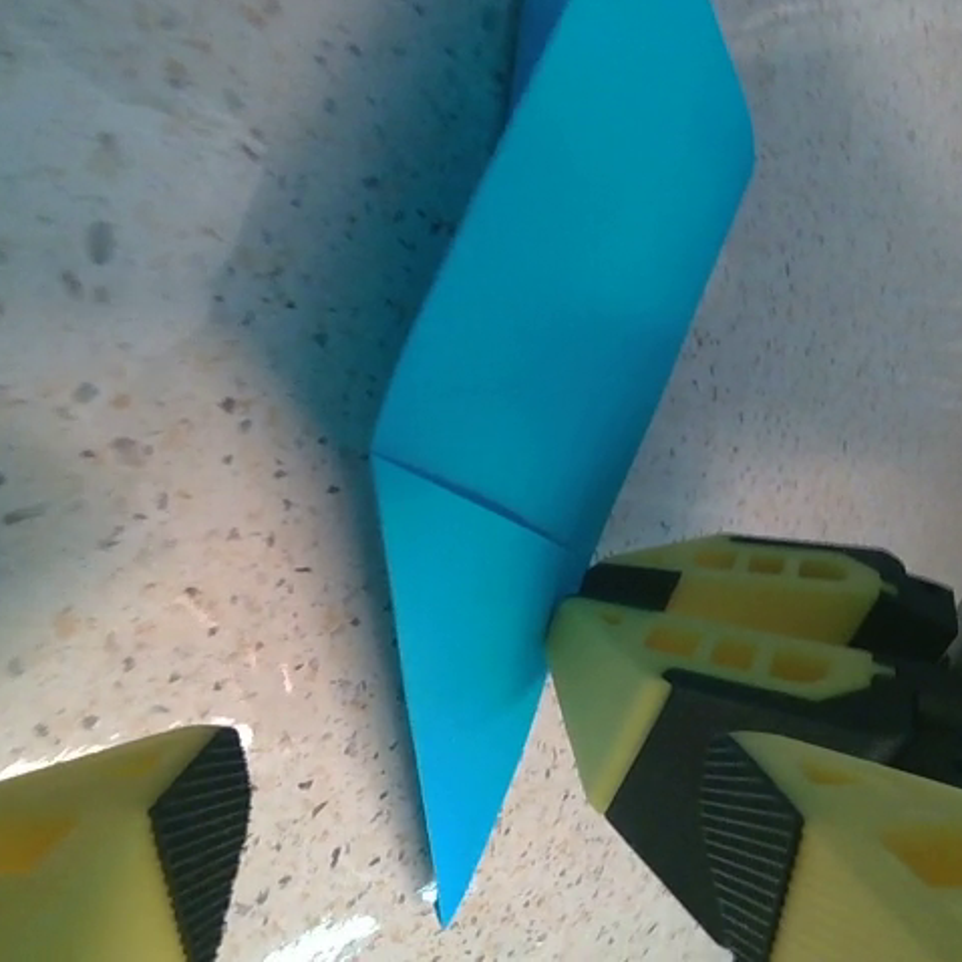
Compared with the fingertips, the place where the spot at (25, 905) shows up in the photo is lower.
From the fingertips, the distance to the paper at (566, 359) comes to 0.086 m.
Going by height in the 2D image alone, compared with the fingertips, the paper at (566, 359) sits higher.
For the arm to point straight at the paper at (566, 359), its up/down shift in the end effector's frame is 0.023 m up.
